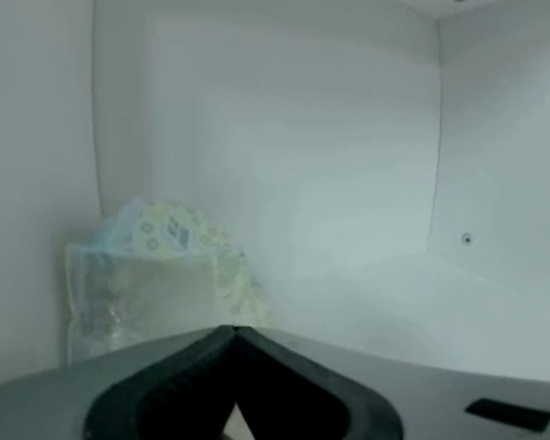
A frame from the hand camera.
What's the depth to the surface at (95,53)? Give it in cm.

around 14.3 cm

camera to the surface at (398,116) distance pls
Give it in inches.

around 10.7 in

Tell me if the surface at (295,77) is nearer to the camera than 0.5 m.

yes

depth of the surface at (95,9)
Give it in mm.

around 130 mm

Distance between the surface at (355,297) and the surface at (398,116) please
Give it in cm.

around 19.8 cm

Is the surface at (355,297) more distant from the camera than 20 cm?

yes

